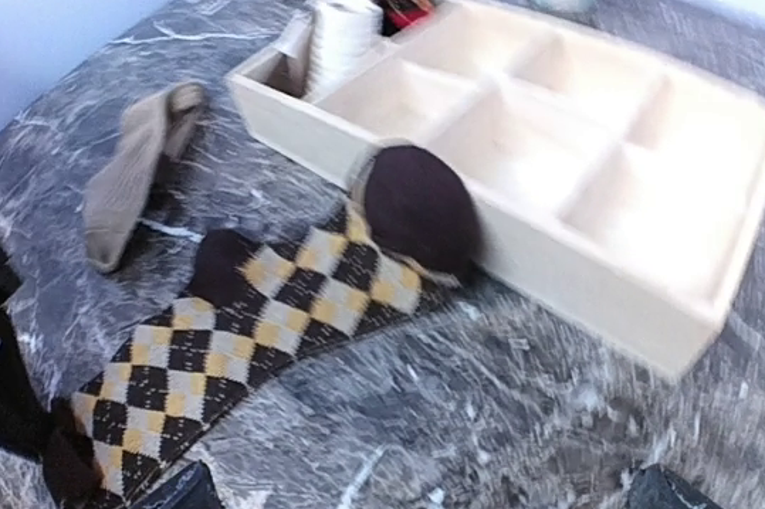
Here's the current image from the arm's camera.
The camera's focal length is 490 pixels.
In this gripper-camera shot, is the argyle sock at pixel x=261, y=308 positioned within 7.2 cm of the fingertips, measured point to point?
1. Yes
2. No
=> 2.
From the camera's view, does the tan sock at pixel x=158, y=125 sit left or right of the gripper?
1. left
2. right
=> 1.
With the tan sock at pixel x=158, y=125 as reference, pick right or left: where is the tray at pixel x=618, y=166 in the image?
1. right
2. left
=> 1.
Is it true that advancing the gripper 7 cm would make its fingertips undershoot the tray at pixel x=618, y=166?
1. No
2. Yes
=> 2.
